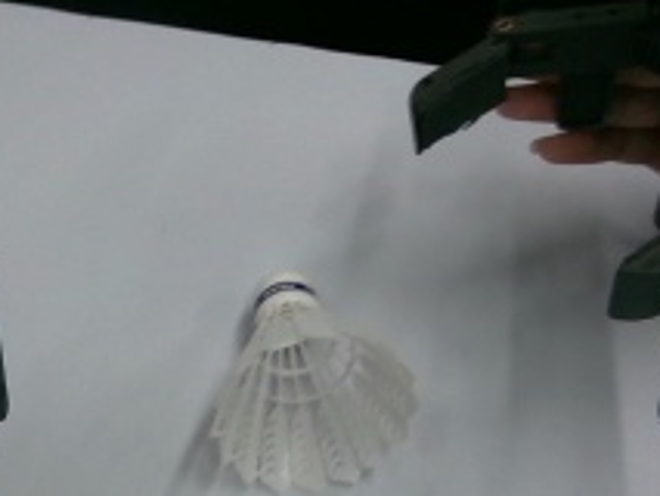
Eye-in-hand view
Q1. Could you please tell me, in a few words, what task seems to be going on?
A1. Picking up a shuttlecock

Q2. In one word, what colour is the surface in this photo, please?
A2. White

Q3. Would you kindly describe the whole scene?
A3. A white shuttlecock with a dark blue band lies on a plain, pale surface. Dark gripper parts reach in from the edges, and a person's fingers are visible at the upper right. The area beyond the surface at the top is black.

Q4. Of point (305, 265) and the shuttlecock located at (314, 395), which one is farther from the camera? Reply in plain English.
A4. The farther one is point (305, 265).

